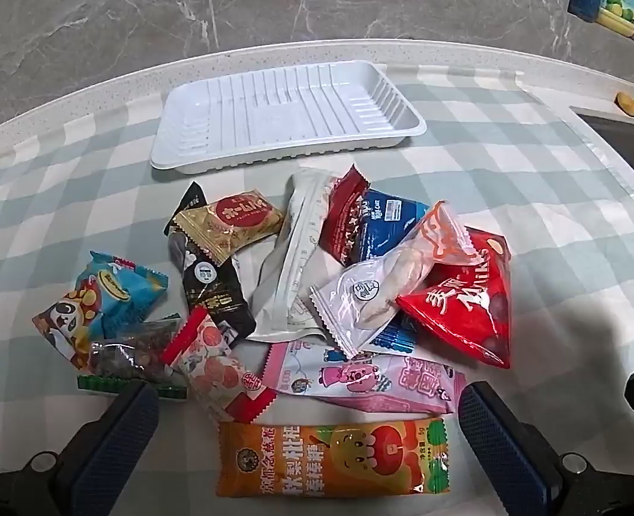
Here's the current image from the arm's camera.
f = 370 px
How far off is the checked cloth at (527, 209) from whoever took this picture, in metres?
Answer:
0.302 m
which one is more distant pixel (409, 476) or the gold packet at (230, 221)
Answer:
the gold packet at (230, 221)
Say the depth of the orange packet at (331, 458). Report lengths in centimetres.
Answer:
16.3 cm
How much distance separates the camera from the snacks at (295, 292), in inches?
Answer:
8.3 in
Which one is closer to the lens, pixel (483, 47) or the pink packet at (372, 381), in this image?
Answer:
the pink packet at (372, 381)
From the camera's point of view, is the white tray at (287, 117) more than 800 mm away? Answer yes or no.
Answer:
no
